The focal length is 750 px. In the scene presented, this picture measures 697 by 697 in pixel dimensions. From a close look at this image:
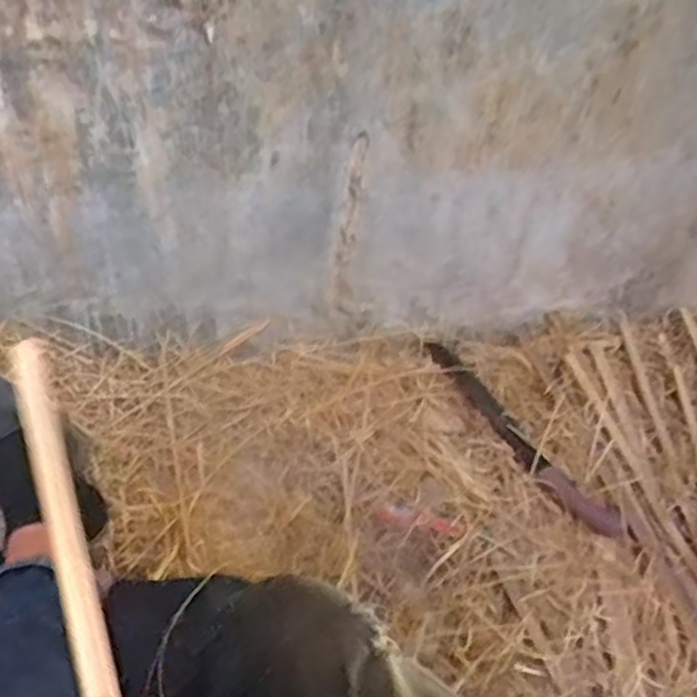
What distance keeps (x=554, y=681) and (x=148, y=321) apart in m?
0.712

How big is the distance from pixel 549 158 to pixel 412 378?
374 mm

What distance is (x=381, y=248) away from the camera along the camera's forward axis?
3.593ft

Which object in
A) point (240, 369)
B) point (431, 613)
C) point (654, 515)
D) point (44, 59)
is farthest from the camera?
point (240, 369)

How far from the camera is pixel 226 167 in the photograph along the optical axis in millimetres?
941

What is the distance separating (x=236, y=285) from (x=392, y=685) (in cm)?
64.4

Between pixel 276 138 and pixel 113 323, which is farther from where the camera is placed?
pixel 113 323

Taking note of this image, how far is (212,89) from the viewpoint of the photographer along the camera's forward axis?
2.872 ft

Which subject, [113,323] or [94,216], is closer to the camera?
[94,216]

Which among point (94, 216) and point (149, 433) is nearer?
point (94, 216)

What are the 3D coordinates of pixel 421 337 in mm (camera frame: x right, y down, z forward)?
(118, -17, 1209)

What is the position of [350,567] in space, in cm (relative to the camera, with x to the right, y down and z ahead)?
(0.2, 27.2, 92.6)

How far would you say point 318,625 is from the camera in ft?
1.995

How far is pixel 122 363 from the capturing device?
1073mm

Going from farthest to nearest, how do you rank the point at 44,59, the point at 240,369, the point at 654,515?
the point at 240,369
the point at 654,515
the point at 44,59

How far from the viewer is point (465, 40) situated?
92.5 cm

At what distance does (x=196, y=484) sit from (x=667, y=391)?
730mm

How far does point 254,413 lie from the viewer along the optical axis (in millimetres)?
1064

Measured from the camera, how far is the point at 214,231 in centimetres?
100.2

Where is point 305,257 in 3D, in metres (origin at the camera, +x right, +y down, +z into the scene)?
(-0.061, -0.130, 1.071)

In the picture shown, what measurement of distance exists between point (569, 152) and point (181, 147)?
21.37 inches

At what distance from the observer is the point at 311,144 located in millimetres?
962

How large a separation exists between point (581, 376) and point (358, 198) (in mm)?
440
